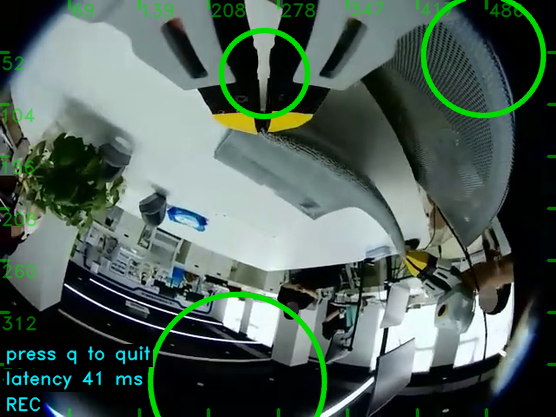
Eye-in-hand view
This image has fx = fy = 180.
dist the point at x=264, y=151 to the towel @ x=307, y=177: 0.115m
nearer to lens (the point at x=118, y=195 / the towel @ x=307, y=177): the towel @ x=307, y=177
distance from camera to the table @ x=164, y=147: 0.389m
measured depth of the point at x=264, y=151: 0.356m
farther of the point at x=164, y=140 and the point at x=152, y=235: the point at x=152, y=235
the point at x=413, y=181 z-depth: 0.326m
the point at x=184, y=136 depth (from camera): 0.353m
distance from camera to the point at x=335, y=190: 0.414m
